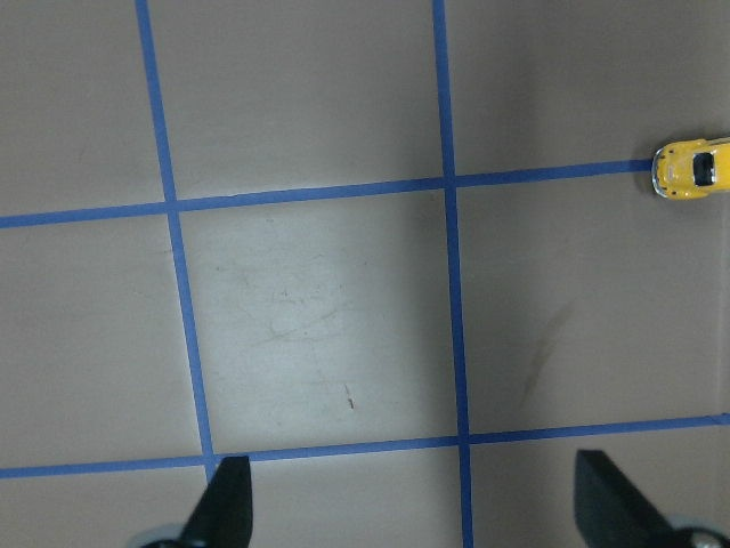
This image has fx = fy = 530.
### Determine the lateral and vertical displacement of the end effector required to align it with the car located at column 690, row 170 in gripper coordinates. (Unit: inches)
Move the gripper 10 inches right and 4 inches up.

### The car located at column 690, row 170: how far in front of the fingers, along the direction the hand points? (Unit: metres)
Looks like 0.28 metres.

